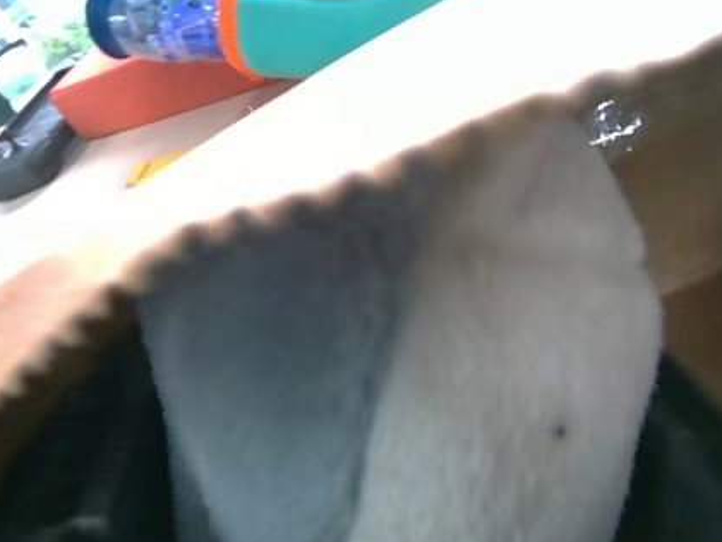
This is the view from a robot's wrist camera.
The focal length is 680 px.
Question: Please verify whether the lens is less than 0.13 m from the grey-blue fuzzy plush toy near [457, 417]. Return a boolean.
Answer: True

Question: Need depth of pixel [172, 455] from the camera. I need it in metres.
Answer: ~0.064 m.

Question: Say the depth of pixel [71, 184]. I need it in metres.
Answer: ~0.498 m.

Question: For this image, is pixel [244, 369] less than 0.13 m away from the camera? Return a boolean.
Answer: True

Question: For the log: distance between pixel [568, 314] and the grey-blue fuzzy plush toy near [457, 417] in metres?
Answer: ~0.014 m.

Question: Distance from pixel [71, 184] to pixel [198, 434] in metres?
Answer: ~0.490 m.

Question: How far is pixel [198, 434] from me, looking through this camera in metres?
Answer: ~0.061 m.

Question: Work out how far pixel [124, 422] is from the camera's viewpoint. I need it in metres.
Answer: ~0.062 m.

